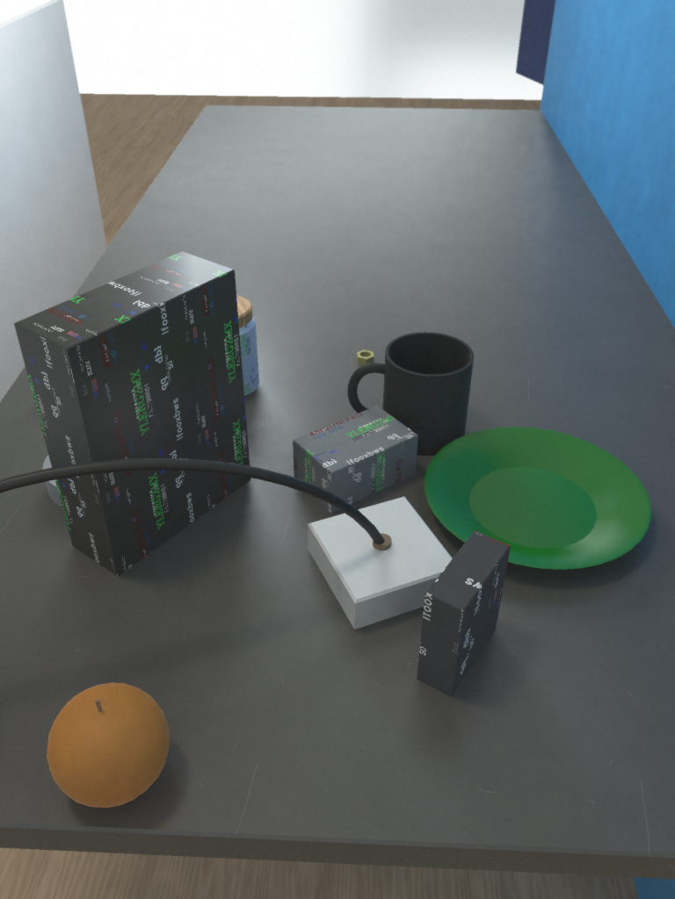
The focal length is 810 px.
How far back from the lens is the box near (461, 612) in centimetres?
52.8 cm from the camera.
How far is the plate near (539, 496) from me, looking through this camera in centimetres?
Close to 75.7 cm.
Compute the depth of the nut near (365, 357) in camera coordinates. [centimetres]
95.1 cm or so.
What distance is pixel (427, 359) from the camera at in centimetres?
84.4 cm from the camera.
Seen from the camera, which is farther off, pixel (662, 834) or pixel (101, 530)?
The farther one is pixel (101, 530).
What depth would a depth sensor at the camera report for pixel (204, 578) in centimetres?
67.6 cm or so.
Is the camera closer to pixel (672, 351) than to pixel (150, 284)? Write 1 for yes and 0 for no.
0
Not the pixel distance, the real one: how far is pixel (204, 578) from the box near (461, 612) in centimetres?
roughly 24.3 cm
